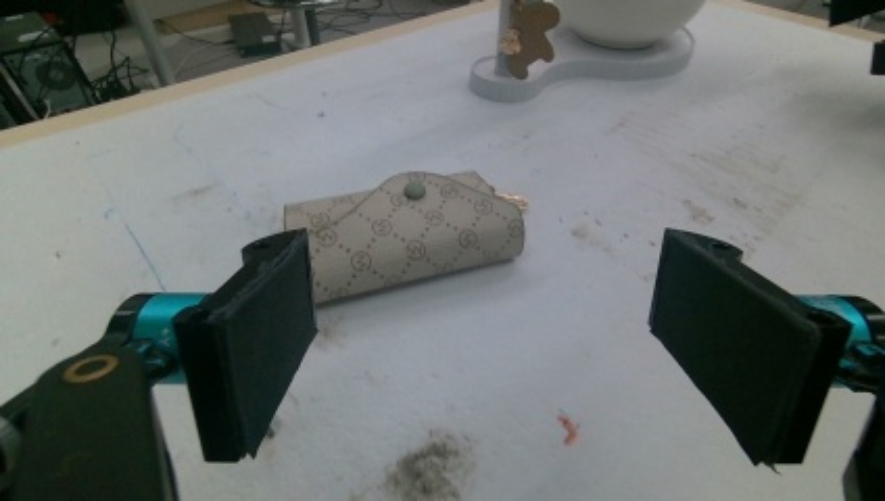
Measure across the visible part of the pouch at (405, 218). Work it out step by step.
Physical size ≈ 5.2 cm
Edges: (395, 176), (419, 278)
Apparent size = √((419 − 395)² + (278 − 176)²) = 105 px
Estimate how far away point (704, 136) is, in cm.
32.5
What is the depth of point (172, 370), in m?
0.07
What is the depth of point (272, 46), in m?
1.93
